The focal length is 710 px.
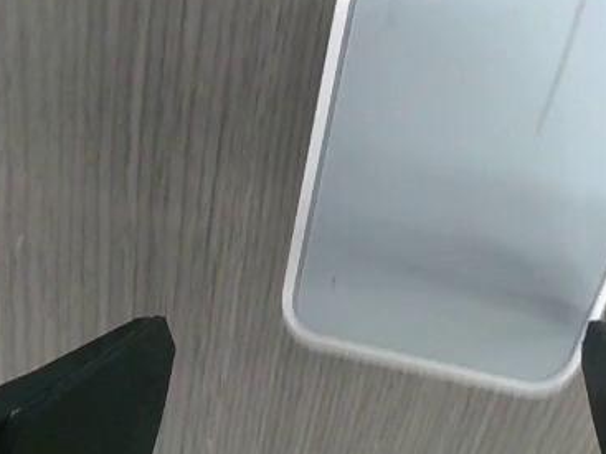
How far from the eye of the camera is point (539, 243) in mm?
144

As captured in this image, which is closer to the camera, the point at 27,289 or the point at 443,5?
the point at 443,5

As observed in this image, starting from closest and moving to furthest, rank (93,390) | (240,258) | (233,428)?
(93,390), (240,258), (233,428)

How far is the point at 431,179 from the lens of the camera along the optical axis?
0.142m

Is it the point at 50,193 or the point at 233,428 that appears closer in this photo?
the point at 50,193

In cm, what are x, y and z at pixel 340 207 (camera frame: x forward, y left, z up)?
(14.9, -0.8, 0.4)

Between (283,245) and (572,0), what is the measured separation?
0.090 meters

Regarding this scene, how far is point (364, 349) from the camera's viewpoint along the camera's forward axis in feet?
0.533

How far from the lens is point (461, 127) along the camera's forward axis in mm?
137

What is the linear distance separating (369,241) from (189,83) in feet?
0.183

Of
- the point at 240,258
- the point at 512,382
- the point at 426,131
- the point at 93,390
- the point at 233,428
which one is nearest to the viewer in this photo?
the point at 93,390

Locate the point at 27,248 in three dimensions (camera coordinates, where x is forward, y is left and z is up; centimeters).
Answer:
(19.4, 7.1, -0.6)

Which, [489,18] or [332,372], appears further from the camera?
[332,372]

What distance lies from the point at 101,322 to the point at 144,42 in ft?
0.258

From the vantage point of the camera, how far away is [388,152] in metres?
0.141

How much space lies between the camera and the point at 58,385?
10.7cm

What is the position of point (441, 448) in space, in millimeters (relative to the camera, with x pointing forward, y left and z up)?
(200, -40, -63)

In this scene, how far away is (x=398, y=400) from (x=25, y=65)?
0.412 feet

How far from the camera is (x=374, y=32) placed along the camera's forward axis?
0.434ft

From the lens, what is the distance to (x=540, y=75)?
5.10 inches

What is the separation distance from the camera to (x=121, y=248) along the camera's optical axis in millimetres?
189

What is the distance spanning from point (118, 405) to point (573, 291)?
9.3 cm

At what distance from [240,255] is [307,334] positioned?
3.2 centimetres
